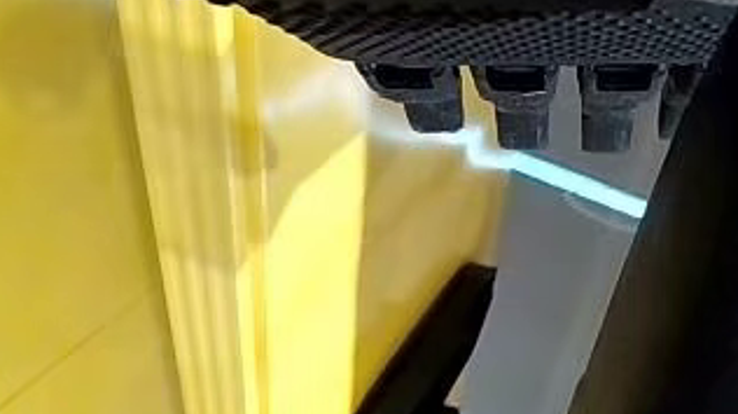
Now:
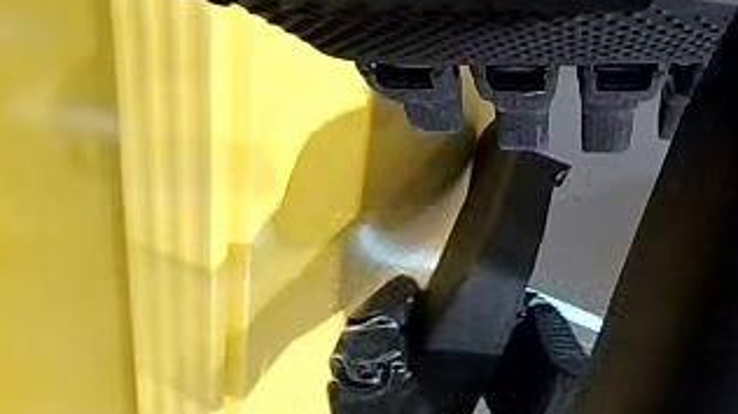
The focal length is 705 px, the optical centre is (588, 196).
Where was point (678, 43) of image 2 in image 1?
on the gripper
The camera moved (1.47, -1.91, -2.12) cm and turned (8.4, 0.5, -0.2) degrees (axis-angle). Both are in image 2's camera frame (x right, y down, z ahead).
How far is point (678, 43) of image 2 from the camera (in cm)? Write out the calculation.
Same point in image 1: it moves with the camera, so can't triangulate
Depth by eye ≈ 8.6 cm
